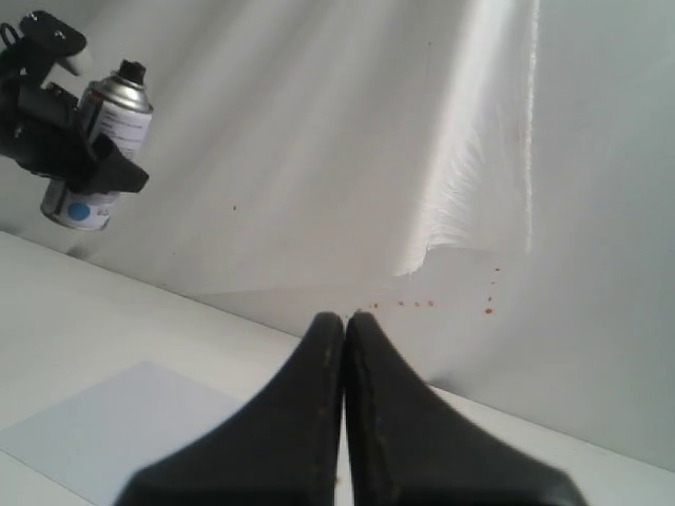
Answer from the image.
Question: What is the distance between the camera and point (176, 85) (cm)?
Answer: The depth is 83.9 cm.

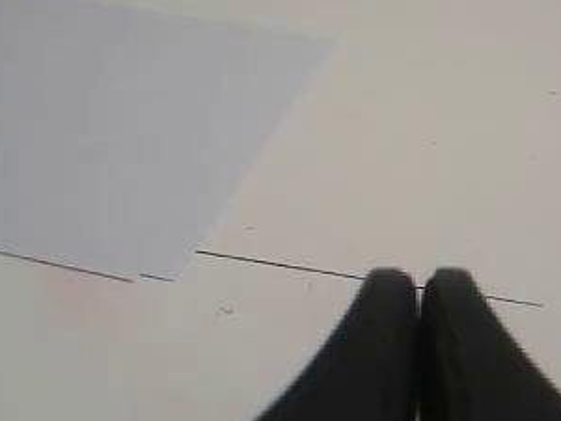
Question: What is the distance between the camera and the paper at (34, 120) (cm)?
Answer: The depth is 48.3 cm.

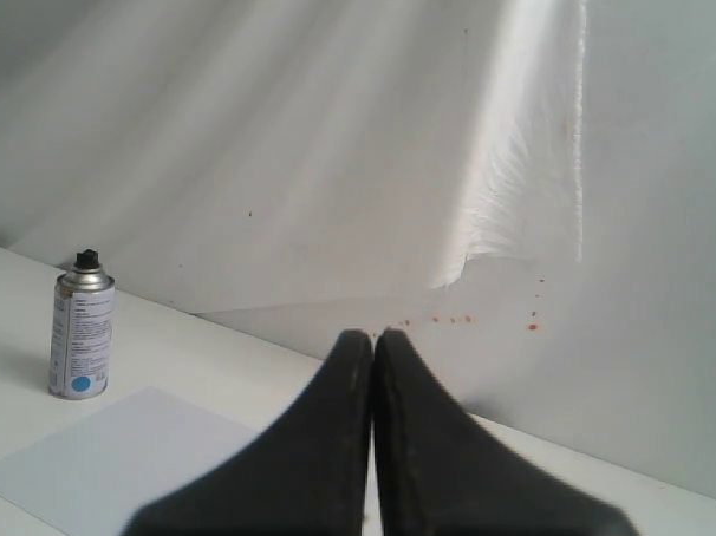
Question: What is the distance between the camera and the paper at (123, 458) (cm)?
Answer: The depth is 58.6 cm.

